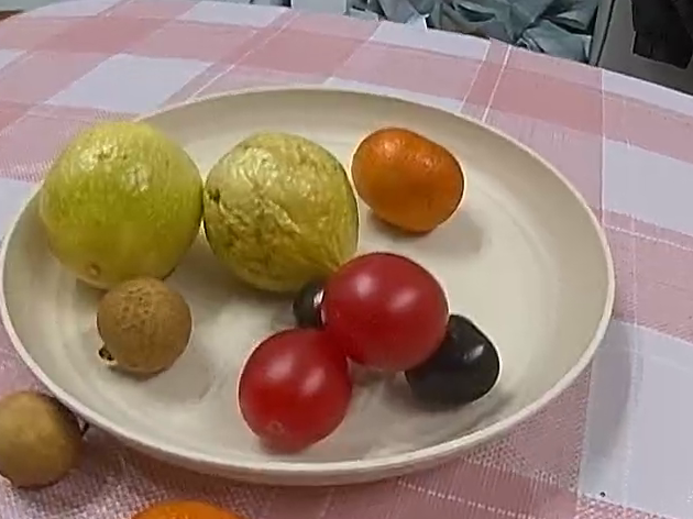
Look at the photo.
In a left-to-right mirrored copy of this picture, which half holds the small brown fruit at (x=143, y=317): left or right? right
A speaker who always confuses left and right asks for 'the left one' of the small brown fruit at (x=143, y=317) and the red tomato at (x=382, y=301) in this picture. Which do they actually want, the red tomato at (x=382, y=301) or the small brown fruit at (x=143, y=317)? the red tomato
